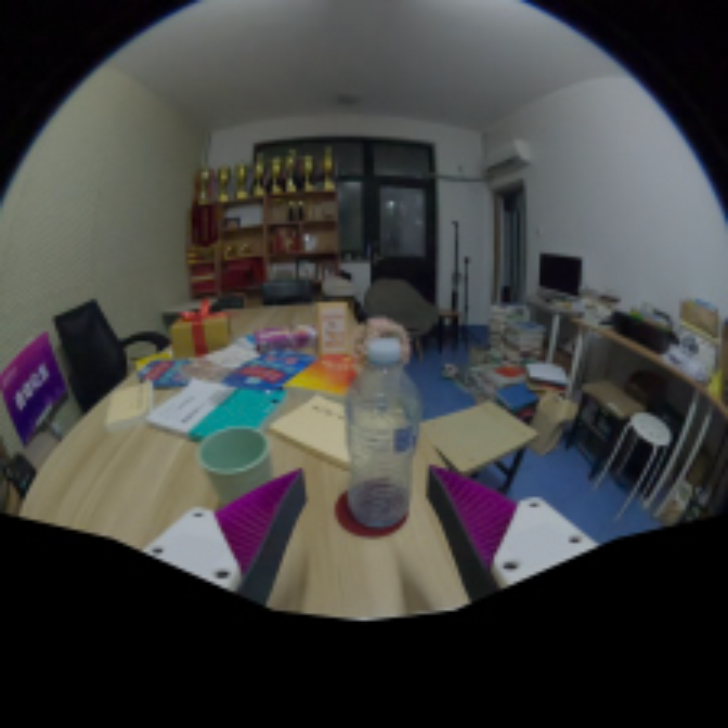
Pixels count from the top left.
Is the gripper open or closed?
Open
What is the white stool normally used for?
Sitting on
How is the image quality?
The image is a dim, slightly blurry fisheye view with black borders.
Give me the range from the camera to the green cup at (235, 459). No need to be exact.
0.3m
